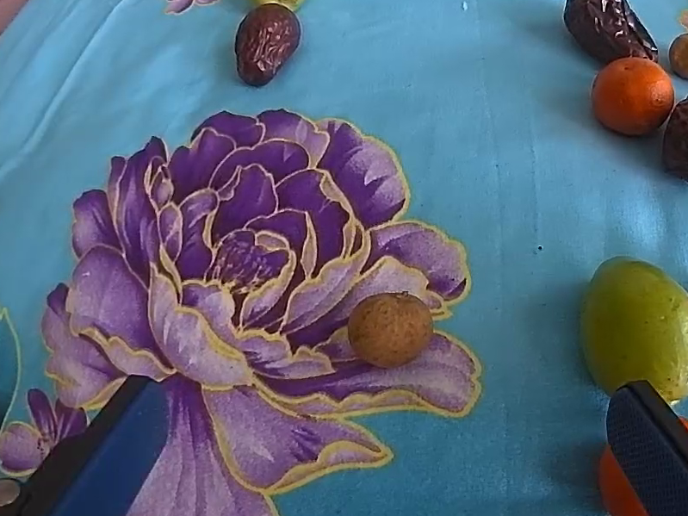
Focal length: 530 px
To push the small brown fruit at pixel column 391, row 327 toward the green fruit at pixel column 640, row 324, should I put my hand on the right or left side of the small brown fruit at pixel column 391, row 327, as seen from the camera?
left

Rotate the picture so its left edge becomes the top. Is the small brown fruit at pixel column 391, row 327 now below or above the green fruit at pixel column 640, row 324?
above

